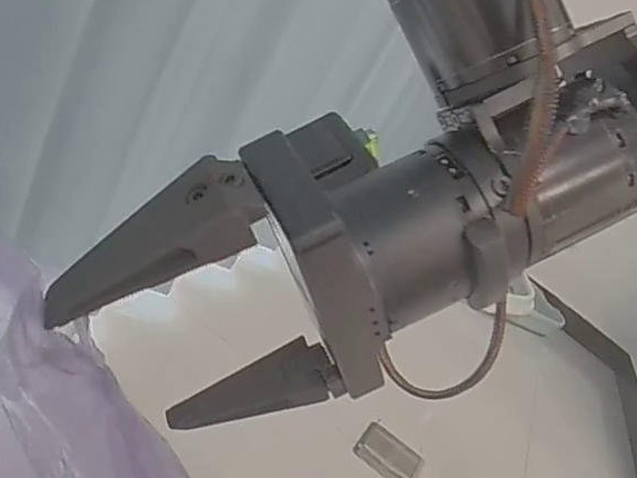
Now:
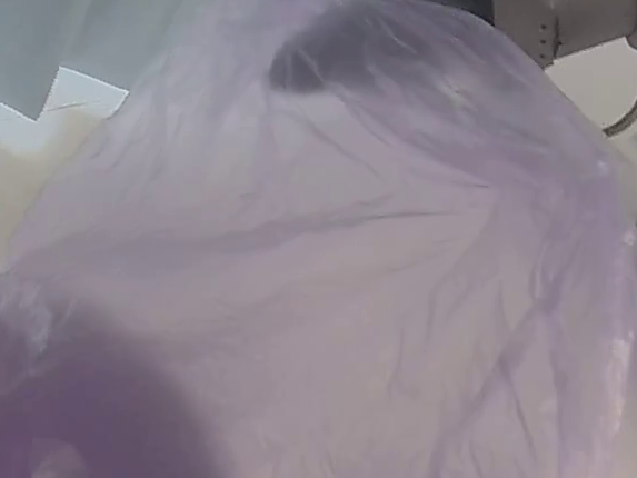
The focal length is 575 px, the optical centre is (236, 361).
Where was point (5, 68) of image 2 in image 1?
out of view
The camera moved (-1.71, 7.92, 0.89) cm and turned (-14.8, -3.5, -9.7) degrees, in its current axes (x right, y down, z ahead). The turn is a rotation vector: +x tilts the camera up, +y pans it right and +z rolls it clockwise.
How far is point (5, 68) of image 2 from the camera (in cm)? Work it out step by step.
Match in image 1: out of view, so can't triangulate
Depth ≈ 63.1 cm
